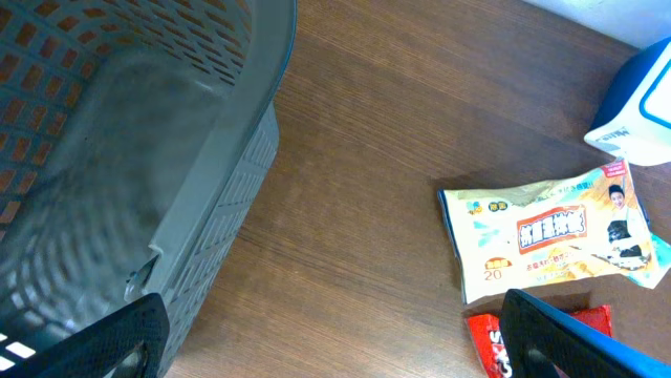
How should the gripper move laterally to line up with the yellow snack packet: to the right or to the left?
Answer:
Right.
In the camera image, which side of the hand is the grey perforated basket at (141, 78) on: right or left?
Answer:
Left.
For the grey perforated basket at (141, 78) to reach the yellow snack packet, which vertical direction in the image does it need to move?
Answer:
Down.
Does 10 cm of forward motion overshoot the yellow snack packet, in terms of where the gripper's fingertips end up? Reply YES or NO.
Answer:
NO.
